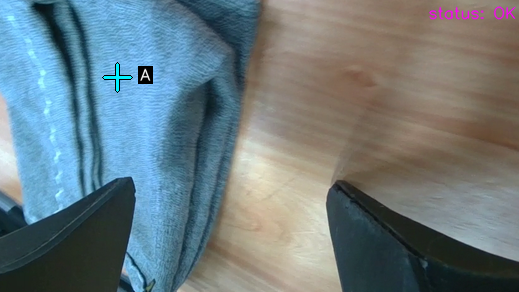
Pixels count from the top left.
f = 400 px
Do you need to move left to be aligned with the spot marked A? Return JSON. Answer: {"estimate": true}
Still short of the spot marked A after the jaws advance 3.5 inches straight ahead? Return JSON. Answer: {"estimate": false}
